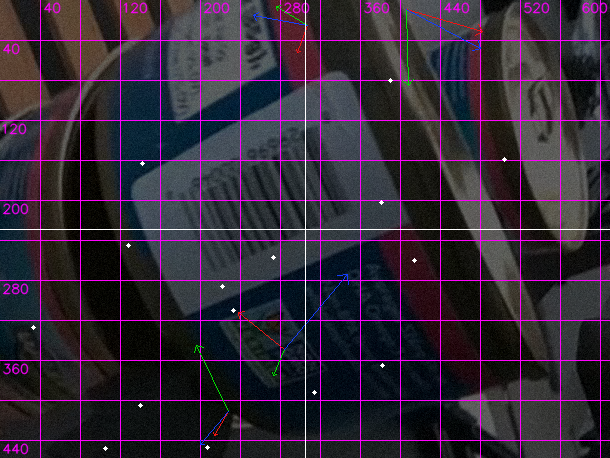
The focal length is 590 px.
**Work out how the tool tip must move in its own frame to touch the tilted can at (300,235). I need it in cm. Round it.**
left 2 cm, up 3 cm, back 3 cm

